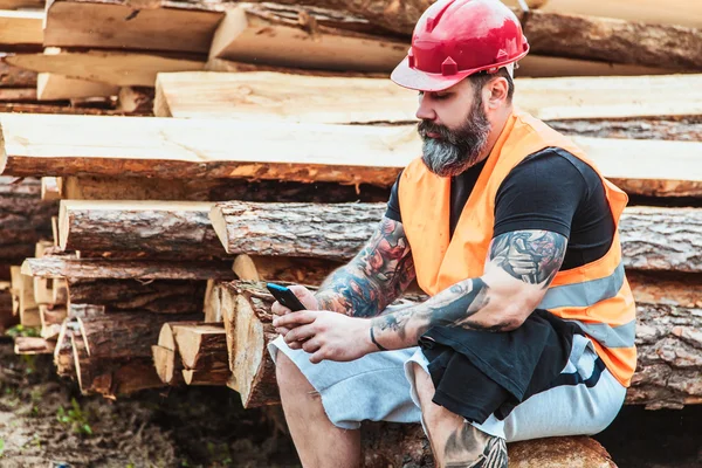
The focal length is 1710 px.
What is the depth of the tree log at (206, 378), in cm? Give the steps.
Edge pixels: (182, 375), (230, 375)
Physical size: about 22.6 cm
Size in the image = 230 - 182 = 48 px
Distance from the camera = focal length * physical size / size in the image = 1710 * 22.6 / 48 = 805.1 cm
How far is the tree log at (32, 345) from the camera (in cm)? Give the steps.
Edge pixels: (14, 345), (54, 345)
Physical size: about 28.0 cm
Size in the image = 54 - 14 = 40 px
Distance from the camera = focal length * physical size / size in the image = 1710 * 28.0 / 40 = 1197.0 cm
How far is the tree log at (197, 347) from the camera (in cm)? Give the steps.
Edge pixels: (176, 345), (227, 345)
Physical size: about 22.5 cm
Size in the image = 227 - 176 = 51 px
Distance from the camera = focal length * physical size / size in the image = 1710 * 22.5 / 51 = 754.4 cm
